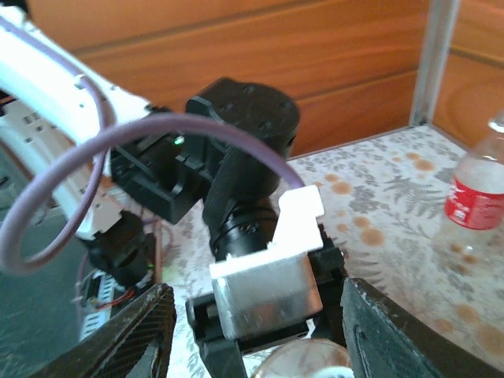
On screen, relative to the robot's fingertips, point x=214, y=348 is lower.
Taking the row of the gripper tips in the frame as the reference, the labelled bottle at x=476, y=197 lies above it.
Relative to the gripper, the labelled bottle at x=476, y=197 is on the right.
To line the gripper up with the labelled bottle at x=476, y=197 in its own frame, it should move 10.7 inches right and 4.0 inches down.
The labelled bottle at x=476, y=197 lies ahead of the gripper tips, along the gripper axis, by 10.2 inches.
